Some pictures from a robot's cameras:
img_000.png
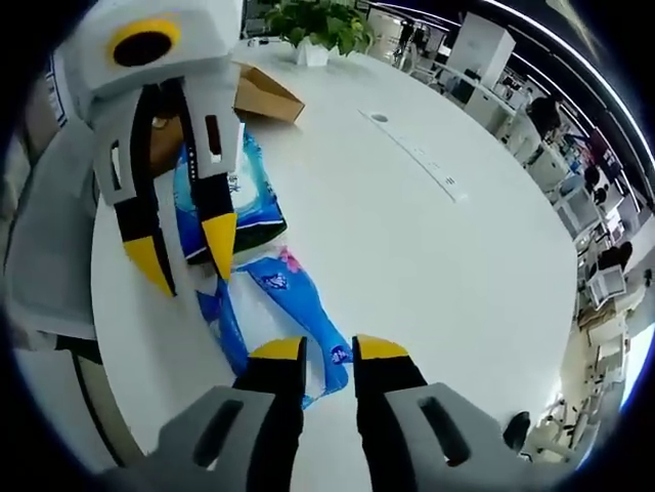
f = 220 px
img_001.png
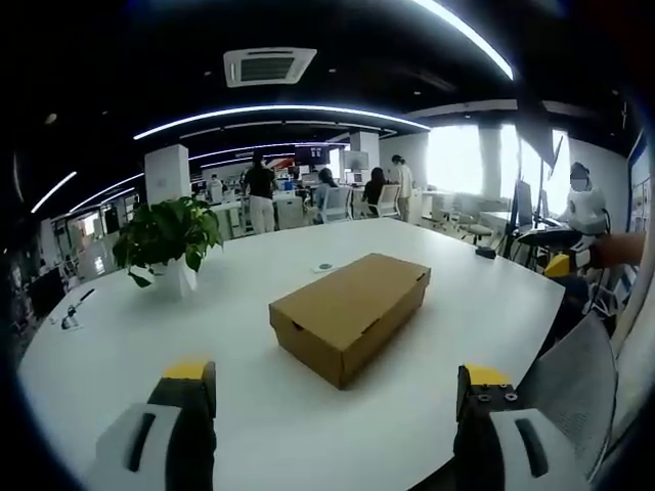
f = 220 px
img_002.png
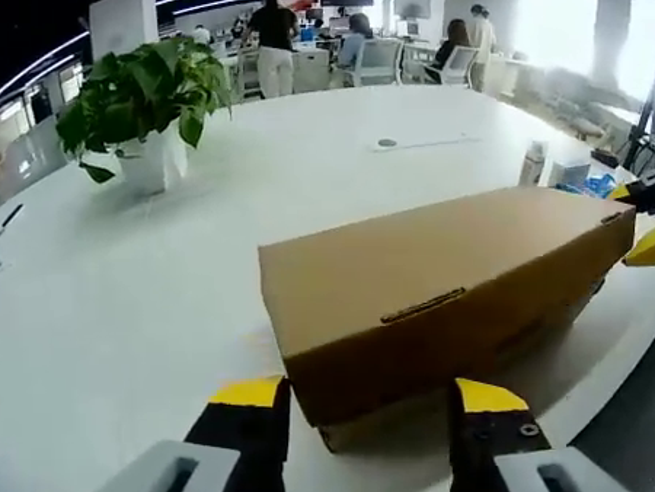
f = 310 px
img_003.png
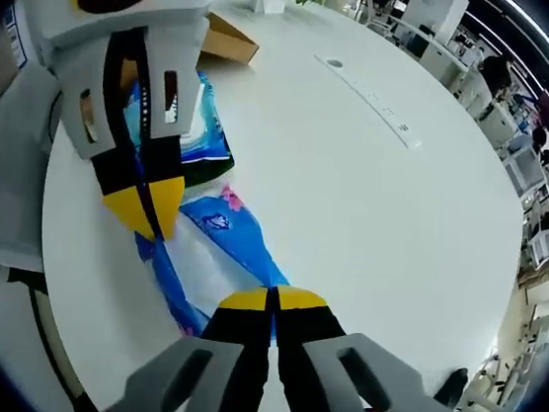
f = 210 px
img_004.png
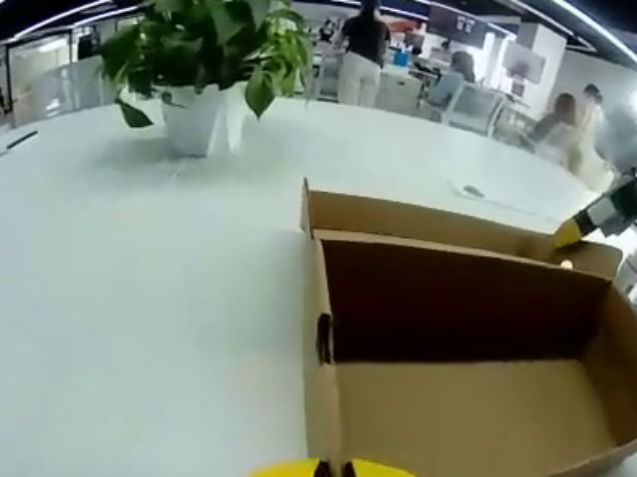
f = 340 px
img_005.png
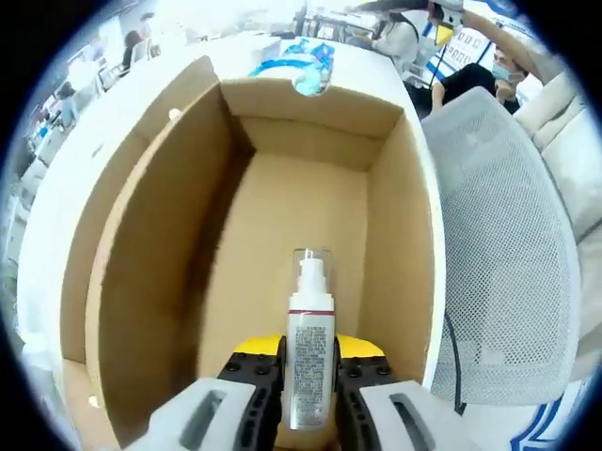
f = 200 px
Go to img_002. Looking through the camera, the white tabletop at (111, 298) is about 340 mm away.
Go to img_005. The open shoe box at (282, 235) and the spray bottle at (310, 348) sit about 98 mm from each other.
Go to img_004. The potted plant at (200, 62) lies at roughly 406 mm from the camera.
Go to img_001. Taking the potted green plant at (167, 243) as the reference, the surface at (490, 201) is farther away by 2865 mm.
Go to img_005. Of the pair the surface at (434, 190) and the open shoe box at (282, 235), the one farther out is the open shoe box at (282, 235).
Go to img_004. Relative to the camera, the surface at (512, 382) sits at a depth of 232 mm.
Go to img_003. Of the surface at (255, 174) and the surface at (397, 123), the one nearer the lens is the surface at (255, 174).
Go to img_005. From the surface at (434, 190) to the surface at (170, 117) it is 246 mm.
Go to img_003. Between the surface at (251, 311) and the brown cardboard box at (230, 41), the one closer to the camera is the surface at (251, 311).
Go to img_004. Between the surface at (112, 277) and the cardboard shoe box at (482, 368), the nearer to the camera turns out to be the cardboard shoe box at (482, 368).
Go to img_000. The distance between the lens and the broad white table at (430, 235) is 270 mm.
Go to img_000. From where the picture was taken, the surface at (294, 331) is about 134 mm away.
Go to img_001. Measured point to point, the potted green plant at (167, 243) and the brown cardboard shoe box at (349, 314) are 484 mm apart.
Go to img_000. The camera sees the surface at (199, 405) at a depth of 44 mm.
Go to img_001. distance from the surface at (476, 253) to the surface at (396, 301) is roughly 657 mm
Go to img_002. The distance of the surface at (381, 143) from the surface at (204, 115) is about 370 mm.
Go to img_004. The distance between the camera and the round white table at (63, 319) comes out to 236 mm.
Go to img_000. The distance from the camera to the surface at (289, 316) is 139 mm.
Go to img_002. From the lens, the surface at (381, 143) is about 628 mm away.
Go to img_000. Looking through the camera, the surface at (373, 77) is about 607 mm away.
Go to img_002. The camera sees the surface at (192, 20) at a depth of 4574 mm.
